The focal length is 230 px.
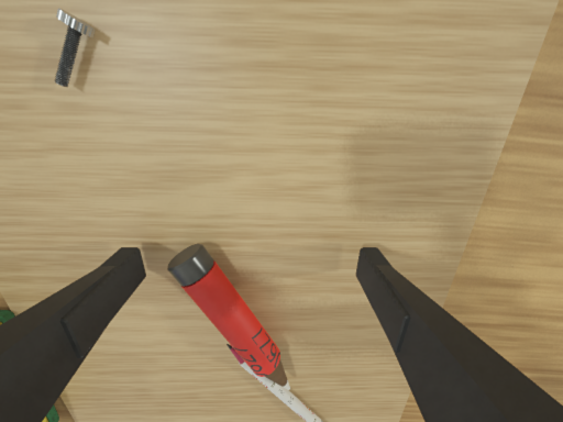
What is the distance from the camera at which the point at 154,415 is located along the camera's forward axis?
0.175 meters

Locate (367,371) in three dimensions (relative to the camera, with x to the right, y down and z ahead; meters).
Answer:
(0.059, 0.111, 0.159)

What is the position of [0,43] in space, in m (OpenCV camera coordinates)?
(-0.102, -0.061, 0.084)

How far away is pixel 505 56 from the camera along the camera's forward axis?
0.088 m

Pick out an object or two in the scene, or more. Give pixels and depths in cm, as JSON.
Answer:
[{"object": "marker", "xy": [228, 311], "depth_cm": 11.3}, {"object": "pen", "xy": [280, 392], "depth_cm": 15.5}, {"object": "bolt", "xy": [70, 45], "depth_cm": 7.9}]

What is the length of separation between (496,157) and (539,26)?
0.047 metres

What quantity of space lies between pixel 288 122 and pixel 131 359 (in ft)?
0.577

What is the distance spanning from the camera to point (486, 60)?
88 millimetres

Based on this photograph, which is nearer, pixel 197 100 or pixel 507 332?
pixel 197 100

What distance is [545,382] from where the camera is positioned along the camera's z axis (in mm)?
170

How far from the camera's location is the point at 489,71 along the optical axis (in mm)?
90

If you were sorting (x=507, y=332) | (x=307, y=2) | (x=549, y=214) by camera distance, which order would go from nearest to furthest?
(x=307, y=2)
(x=549, y=214)
(x=507, y=332)

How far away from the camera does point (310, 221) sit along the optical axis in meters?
0.114

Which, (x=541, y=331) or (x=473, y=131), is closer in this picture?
(x=473, y=131)

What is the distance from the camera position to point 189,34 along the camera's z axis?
0.084 m

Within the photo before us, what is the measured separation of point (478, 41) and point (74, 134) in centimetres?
16.3

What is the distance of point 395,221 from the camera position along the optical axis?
11.4 centimetres

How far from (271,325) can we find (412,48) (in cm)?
15.2
